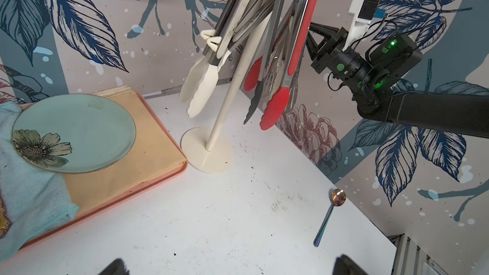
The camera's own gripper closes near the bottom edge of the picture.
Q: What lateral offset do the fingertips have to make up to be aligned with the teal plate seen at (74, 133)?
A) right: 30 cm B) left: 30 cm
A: B
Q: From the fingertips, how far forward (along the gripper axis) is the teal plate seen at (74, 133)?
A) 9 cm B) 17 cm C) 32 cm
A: C
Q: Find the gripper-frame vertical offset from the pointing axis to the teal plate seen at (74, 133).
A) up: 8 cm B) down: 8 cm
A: B
